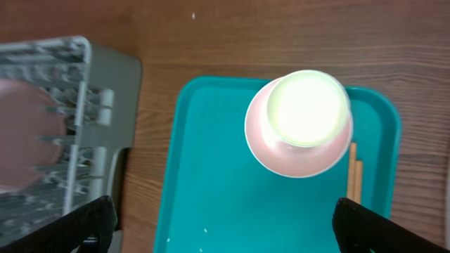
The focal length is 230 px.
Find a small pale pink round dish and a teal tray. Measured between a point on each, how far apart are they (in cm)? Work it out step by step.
Small pale pink round dish: at (29, 123), depth: about 36.9 cm
Teal tray: at (238, 209), depth: about 33.5 cm
Difference across the image: about 36.3 cm
Depth difference = 36.9 - 33.5 = 3.4 cm
Distance = sqrt(difference across the image^2 + depth difference^2) = sqrt(36.3^2 + 3.4^2) = 36.5 cm
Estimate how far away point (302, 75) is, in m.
0.227
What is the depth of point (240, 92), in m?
0.348
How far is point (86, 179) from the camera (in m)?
0.353
